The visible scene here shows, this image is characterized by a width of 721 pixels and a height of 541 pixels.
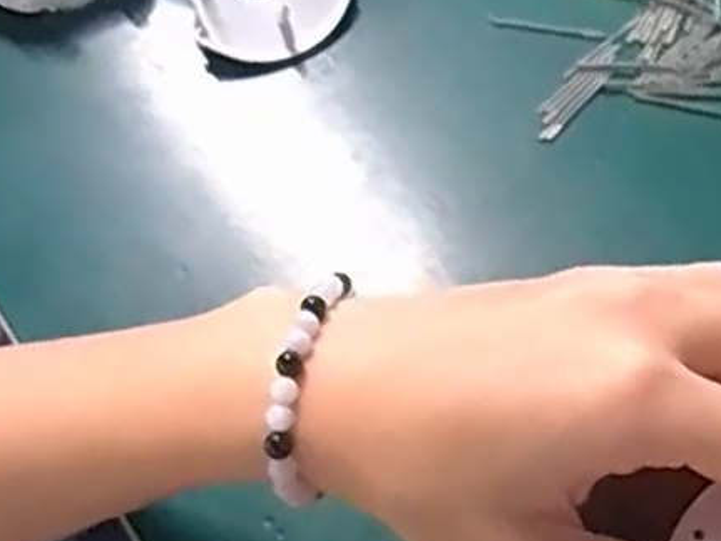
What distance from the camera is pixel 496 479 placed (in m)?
0.200

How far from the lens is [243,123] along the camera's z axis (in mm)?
390

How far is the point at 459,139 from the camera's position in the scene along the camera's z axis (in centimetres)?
38.1

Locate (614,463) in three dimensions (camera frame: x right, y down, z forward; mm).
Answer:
(49, 37, 194)

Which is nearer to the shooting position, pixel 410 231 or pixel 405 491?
pixel 405 491

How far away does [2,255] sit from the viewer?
14.53 inches

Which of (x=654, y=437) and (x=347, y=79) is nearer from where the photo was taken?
(x=654, y=437)

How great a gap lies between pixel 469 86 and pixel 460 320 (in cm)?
19.5

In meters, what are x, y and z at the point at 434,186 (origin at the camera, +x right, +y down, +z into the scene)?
(0.027, -0.030, 0.371)

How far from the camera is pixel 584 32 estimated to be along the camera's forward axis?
15.51 inches

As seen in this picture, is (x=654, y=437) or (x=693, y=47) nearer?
(x=654, y=437)

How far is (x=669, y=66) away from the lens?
1.259 feet

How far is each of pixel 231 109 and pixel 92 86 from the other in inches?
2.15

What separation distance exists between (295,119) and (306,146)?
14 millimetres

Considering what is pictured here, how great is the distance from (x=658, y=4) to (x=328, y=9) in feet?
0.415

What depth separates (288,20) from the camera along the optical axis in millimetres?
395

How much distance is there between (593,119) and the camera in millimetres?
376

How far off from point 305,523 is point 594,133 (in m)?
0.175

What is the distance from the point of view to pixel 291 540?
1.014 ft

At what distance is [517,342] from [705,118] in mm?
207

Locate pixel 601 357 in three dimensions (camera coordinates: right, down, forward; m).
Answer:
(0.046, 0.017, 0.195)
